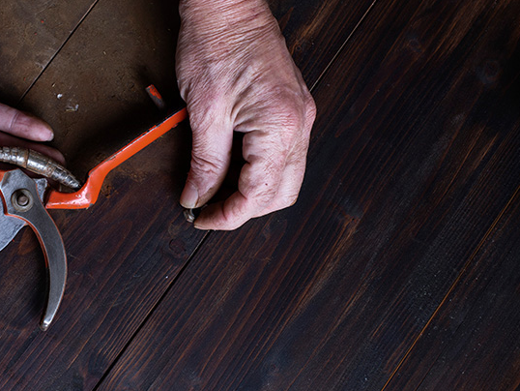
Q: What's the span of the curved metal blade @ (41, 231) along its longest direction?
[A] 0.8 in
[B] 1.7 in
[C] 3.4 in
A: C
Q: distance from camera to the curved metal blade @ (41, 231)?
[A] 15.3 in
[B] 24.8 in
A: A
